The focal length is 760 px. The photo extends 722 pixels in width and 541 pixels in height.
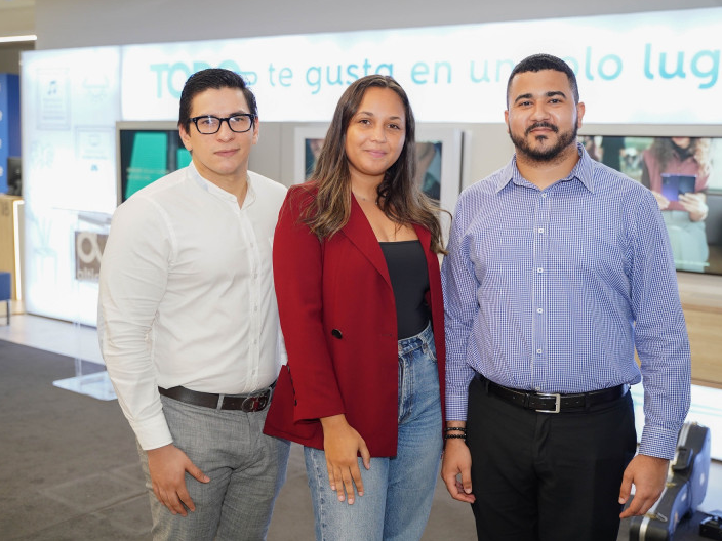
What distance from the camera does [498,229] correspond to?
2.08 metres

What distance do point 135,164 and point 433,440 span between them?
5916 millimetres

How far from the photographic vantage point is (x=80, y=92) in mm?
8173

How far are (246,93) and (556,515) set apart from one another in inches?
55.4

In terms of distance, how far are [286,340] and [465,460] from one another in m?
0.63

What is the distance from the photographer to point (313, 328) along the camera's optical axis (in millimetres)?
1850

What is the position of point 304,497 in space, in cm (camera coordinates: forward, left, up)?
(398, 30, -118)

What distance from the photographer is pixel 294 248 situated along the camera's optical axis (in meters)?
1.87

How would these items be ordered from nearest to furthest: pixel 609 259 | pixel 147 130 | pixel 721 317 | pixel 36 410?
pixel 609 259 → pixel 721 317 → pixel 36 410 → pixel 147 130

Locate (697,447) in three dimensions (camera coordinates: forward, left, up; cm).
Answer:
(376, -167, -88)

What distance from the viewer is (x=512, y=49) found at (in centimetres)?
538

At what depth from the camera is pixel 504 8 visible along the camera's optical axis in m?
5.43

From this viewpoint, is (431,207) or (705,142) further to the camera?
(705,142)

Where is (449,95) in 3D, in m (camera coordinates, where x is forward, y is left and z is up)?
(5.76, -0.67, 1.32)

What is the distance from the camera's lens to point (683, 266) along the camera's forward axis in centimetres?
463

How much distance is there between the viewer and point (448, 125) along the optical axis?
5.65m

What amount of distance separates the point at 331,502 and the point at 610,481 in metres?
0.73

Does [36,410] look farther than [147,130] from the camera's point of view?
No

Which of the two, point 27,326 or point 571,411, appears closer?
point 571,411

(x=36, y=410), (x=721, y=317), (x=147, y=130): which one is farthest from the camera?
(x=147, y=130)

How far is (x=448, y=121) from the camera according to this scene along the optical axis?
229 inches

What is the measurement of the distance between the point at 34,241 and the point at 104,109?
1.75 m

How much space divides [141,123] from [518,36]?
3.64m
